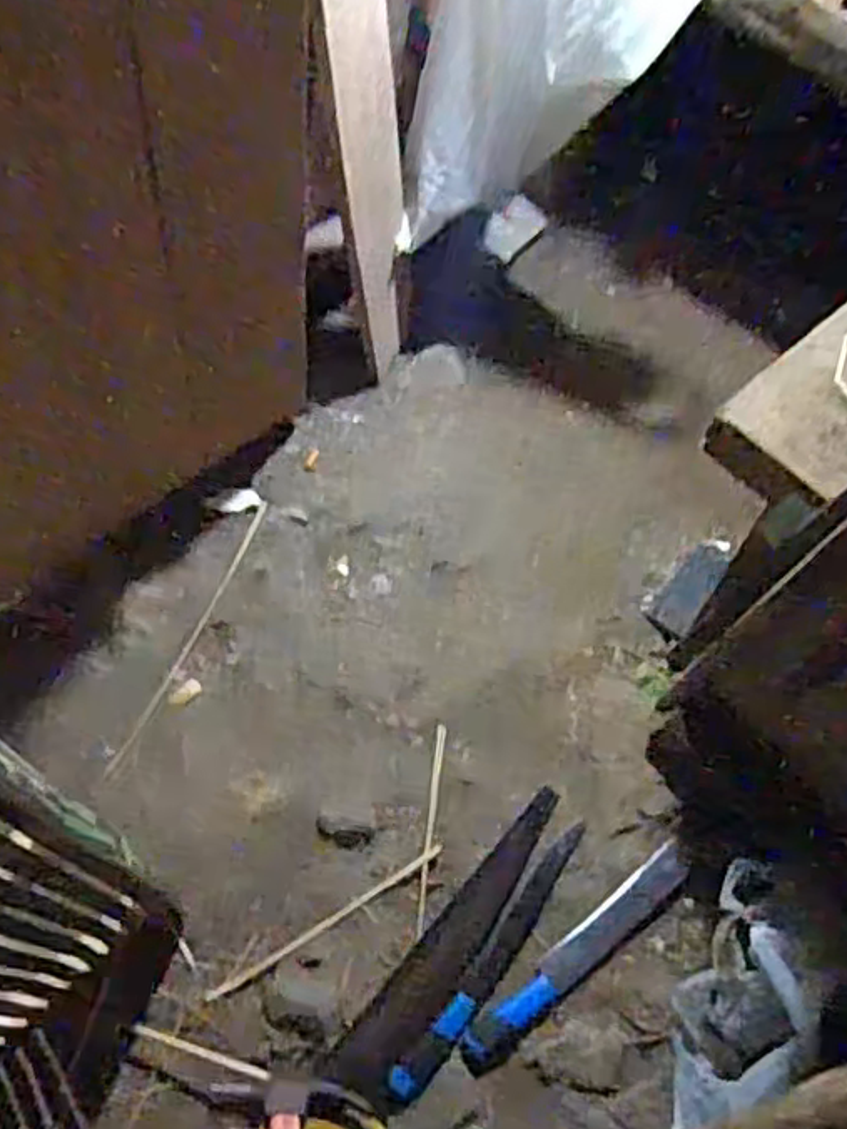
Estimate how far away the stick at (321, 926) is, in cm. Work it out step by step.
Edges: (209, 1003), (440, 853)
Real span: about 33.9 cm
Span in the image = sqrt((440 - 209)^2 + (1003 - 853)^2) = 275 px
Focal length: about 1000 px
Distance from the camera = focal length * real span / span in the image = 1000 * 33.9 / 275 = 123.3 cm
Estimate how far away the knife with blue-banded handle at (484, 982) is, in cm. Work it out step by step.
Edges: (583, 829), (394, 1108)
Real span: about 40.7 cm
Span in the image = sqrt((583 - 394)^2 + (1108 - 829)^2) = 337 px
Distance from the camera = focal length * real span / span in the image = 1000 * 40.7 / 337 = 120.8 cm
